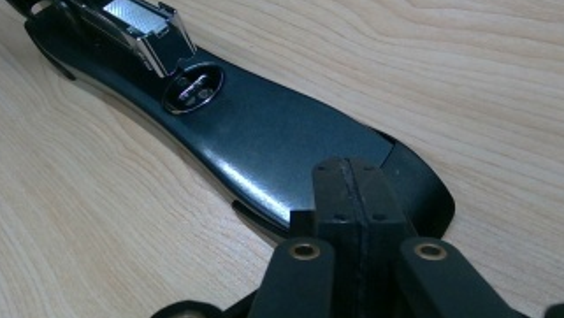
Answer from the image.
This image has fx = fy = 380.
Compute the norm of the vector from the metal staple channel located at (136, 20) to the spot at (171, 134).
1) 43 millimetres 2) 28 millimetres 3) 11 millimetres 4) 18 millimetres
1) 43 millimetres
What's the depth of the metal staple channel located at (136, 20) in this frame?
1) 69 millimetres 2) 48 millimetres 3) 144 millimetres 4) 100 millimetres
3) 144 millimetres
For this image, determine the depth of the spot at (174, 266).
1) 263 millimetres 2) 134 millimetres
2) 134 millimetres
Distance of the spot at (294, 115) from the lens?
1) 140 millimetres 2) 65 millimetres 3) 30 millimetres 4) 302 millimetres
1) 140 millimetres
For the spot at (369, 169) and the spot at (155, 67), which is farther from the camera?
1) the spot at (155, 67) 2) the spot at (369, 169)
1) the spot at (155, 67)
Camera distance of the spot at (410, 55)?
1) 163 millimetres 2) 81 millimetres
1) 163 millimetres
